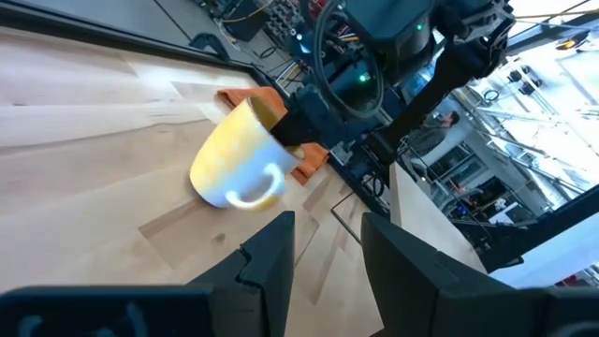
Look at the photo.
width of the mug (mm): 93
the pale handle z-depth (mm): 305
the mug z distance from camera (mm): 289
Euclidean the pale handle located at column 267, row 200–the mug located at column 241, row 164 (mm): 46
